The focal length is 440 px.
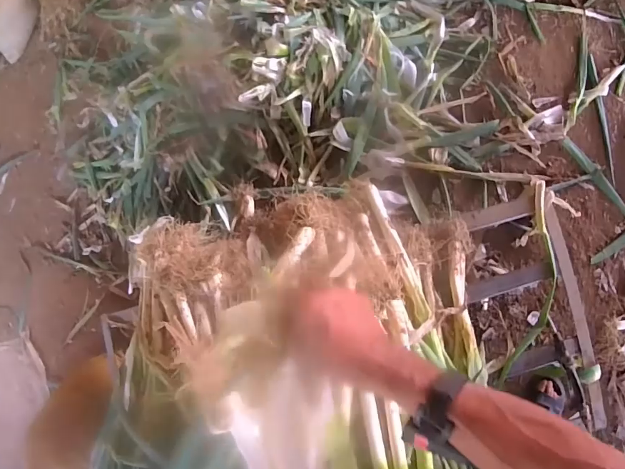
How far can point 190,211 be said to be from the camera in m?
1.325

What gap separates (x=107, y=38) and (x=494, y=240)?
1797 millimetres

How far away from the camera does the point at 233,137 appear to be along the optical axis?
4.120 ft

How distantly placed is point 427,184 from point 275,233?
1.811ft

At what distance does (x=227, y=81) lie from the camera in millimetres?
1190

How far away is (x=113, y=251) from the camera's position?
56.69 inches

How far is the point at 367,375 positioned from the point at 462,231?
0.613 m

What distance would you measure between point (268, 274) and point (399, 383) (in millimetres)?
384

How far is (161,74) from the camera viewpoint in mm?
1269

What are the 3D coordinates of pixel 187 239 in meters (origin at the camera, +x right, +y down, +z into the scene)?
(-0.243, 0.008, 0.832)

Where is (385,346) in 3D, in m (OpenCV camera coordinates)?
(0.065, 0.099, 0.377)

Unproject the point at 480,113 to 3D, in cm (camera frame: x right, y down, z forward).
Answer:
(49.0, -35.7, 119.1)

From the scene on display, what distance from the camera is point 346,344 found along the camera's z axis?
364 millimetres

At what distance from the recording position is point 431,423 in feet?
1.085

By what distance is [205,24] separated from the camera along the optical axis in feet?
4.091

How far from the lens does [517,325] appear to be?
41.67 inches
